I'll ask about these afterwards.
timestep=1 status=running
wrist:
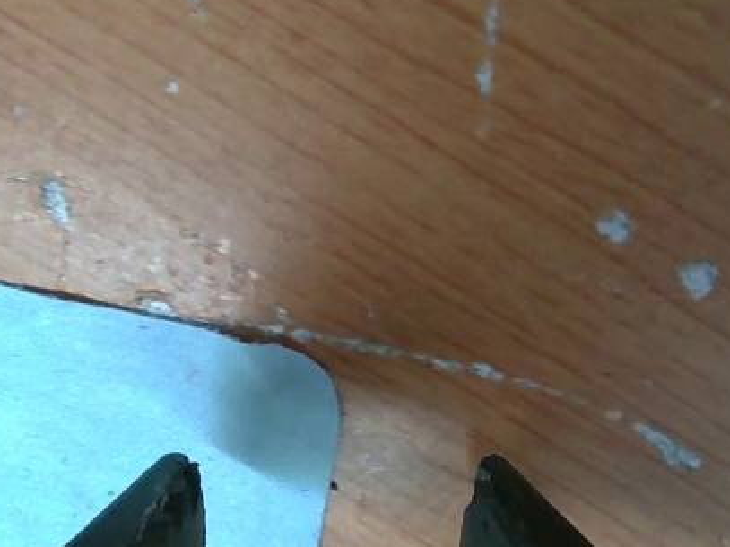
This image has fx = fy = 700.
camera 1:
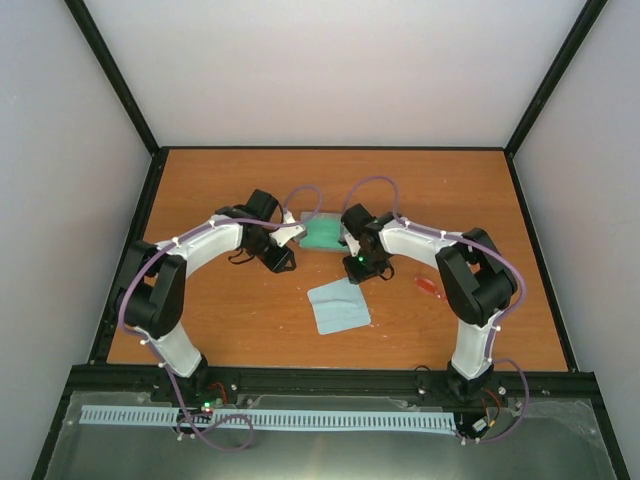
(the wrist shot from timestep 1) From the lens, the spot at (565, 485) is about 10.2 cm away.
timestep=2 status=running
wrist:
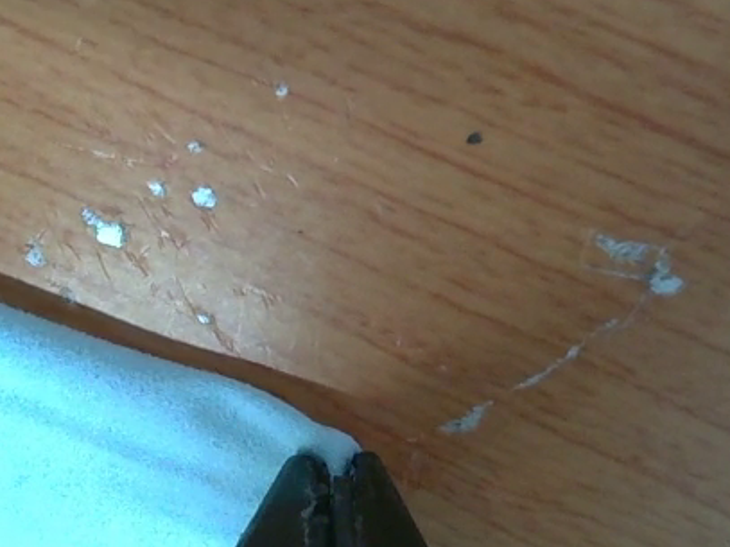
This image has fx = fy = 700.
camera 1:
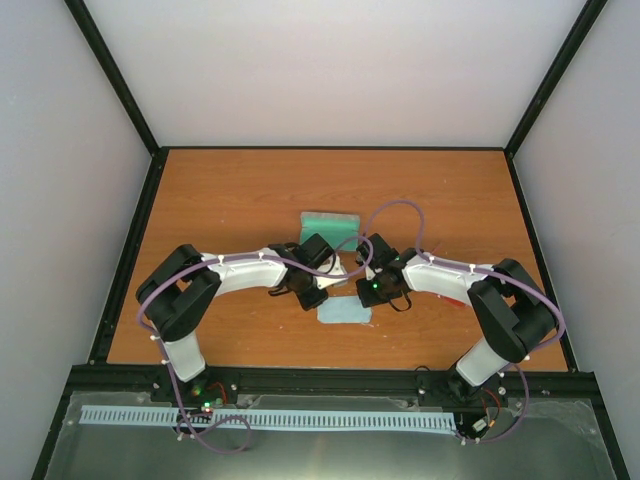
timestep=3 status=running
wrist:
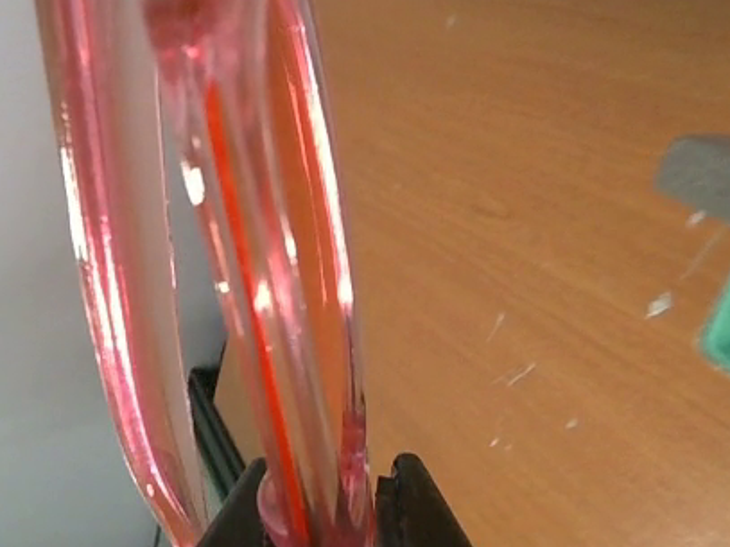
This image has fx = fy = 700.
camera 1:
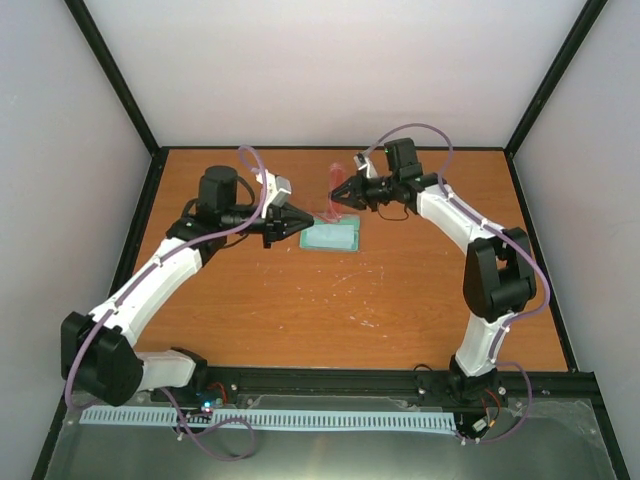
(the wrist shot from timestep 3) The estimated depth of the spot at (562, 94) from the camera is 34.3 cm.
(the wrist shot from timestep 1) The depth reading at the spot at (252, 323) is 9.8 cm.
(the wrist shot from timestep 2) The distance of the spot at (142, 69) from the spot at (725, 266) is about 7.4 cm.
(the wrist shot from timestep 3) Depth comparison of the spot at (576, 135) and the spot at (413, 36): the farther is the spot at (413, 36).
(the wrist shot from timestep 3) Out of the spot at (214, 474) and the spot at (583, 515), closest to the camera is the spot at (583, 515).
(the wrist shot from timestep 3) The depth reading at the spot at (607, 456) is 31.3 cm.
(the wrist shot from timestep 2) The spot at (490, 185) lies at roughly 8.4 cm from the camera.
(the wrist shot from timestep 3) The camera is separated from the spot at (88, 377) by 74.0 cm.
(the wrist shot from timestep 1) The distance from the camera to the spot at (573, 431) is 9.9 cm.
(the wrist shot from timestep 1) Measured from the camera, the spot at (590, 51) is 8.1 cm away.
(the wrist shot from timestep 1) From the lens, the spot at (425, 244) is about 9.1 cm away.
